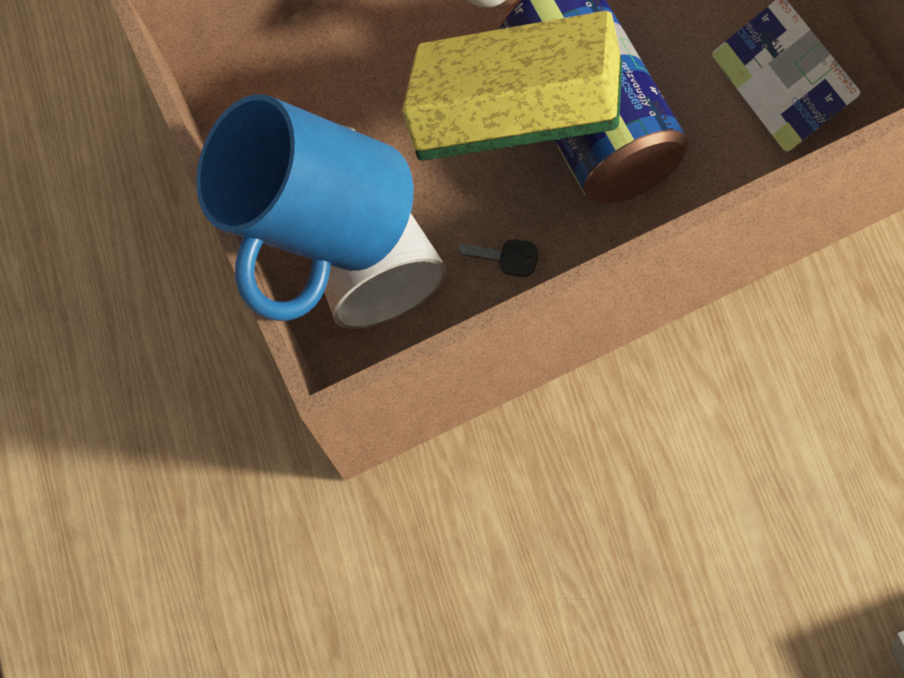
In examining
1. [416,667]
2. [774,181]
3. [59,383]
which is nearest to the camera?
[774,181]

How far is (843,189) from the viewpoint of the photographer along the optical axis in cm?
94.7

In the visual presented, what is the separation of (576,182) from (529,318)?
162mm

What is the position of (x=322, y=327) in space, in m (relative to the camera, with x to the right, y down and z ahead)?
(-0.076, -0.007, 1.035)

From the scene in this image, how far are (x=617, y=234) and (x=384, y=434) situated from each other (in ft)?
0.61

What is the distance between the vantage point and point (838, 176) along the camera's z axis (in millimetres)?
927

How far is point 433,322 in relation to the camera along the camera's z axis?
1.03 meters

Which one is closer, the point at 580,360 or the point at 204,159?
the point at 204,159

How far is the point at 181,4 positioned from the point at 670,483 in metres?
0.40

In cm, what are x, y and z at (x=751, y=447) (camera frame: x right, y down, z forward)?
(16.6, 6.0, 98.1)

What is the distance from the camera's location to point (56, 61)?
1.12 metres

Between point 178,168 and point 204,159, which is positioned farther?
point 178,168

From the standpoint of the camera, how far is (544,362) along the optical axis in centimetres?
97.8

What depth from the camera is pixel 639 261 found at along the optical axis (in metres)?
0.91

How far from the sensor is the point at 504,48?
97.4 centimetres

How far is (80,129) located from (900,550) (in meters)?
0.56

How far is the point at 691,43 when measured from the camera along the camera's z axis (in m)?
1.07
